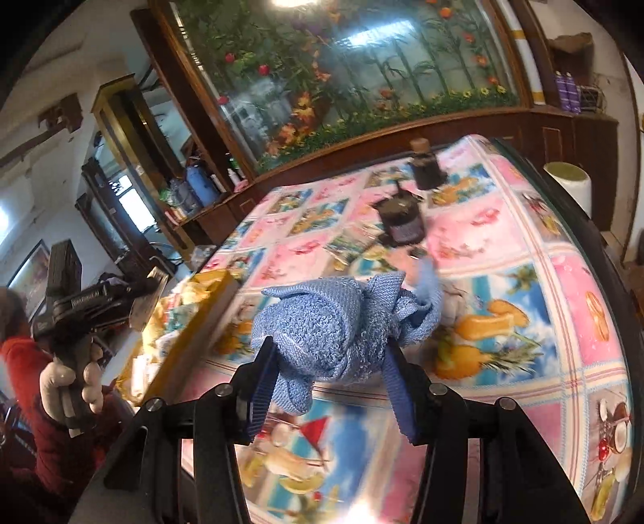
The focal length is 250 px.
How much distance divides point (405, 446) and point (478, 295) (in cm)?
16.0

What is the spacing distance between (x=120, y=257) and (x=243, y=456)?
5.06 m

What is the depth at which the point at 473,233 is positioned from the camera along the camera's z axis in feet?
0.93

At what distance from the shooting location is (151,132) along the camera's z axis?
1.67 meters

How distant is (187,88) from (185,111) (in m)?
0.22

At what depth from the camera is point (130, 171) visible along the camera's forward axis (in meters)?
1.72

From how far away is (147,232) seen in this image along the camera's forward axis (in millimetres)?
3875

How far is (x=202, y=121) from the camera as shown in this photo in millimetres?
1419

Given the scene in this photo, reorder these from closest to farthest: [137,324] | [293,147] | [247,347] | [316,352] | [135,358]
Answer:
1. [316,352]
2. [137,324]
3. [247,347]
4. [135,358]
5. [293,147]

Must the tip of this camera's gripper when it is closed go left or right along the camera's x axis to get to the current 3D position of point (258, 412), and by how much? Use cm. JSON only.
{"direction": "left", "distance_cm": 2.6}

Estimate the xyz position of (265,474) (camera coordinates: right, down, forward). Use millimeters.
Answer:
(-57, 179, 167)

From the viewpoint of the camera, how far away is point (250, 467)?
0.18 metres

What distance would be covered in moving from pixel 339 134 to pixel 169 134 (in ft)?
13.28

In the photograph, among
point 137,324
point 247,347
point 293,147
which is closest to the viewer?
point 137,324

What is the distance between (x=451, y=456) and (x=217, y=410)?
0.07m

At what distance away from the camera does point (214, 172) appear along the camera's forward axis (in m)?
1.60

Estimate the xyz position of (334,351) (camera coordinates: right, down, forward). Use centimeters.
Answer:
(0.2, 2.9, 9.4)

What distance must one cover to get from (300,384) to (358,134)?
4.652 feet

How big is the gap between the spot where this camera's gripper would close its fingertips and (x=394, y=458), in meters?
0.11

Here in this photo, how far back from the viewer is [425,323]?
13.1cm

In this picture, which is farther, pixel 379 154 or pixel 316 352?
pixel 379 154

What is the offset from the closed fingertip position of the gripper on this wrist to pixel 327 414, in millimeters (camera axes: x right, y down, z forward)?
(-2, 86, 70)

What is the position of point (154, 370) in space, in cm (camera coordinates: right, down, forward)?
(-28.4, 15.2, 31.1)

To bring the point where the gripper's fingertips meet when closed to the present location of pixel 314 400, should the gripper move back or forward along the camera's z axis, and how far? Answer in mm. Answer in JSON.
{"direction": "forward", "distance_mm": 85}

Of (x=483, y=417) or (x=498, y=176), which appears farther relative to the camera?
(x=498, y=176)

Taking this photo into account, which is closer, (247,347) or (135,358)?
(247,347)

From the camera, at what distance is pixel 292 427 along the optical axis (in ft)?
0.66
